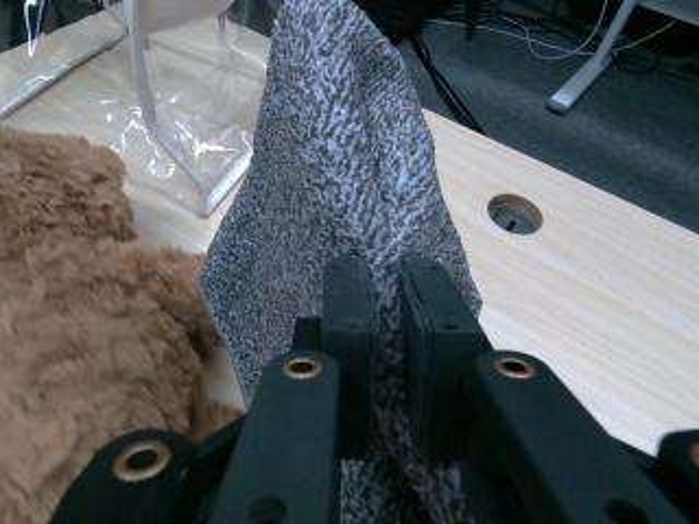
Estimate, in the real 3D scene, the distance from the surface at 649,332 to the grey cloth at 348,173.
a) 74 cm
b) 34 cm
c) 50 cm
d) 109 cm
b) 34 cm
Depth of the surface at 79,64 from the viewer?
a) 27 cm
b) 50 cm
b) 50 cm
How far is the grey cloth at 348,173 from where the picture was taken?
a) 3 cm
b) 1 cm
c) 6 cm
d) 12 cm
d) 12 cm
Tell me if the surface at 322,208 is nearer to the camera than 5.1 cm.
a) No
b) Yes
a) No
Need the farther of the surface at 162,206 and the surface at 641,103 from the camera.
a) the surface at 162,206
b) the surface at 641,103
b) the surface at 641,103
